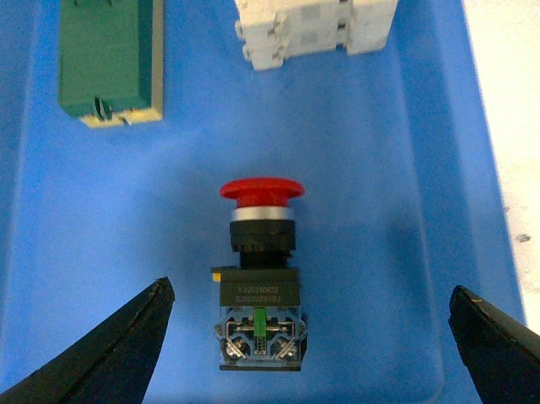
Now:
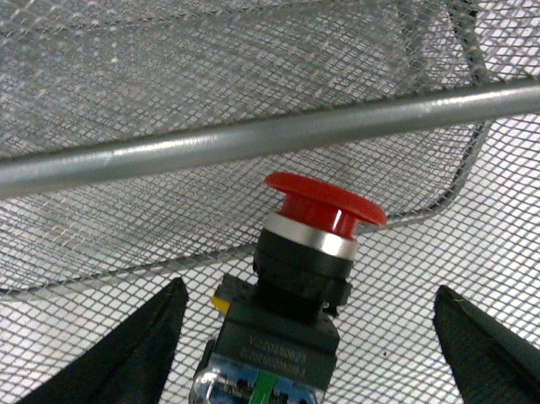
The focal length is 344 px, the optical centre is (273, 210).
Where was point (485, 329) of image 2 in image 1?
on the gripper
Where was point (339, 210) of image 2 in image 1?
moved
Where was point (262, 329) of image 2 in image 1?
moved
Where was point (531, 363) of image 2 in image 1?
on the gripper
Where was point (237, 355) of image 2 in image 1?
moved
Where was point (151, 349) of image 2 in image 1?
on the gripper
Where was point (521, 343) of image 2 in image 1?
on the gripper
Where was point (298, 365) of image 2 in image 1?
moved
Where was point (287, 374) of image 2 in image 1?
moved
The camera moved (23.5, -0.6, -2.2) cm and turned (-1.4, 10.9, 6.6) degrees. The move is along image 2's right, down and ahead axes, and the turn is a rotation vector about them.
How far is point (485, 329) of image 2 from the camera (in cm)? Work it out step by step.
Match in image 1: it moves with the camera, so can't triangulate
Depth by eye ~ 7.9 cm
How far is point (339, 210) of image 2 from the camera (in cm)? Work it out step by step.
Match in image 1: it moved, so can't triangulate
Depth by eye ~ 9.2 cm
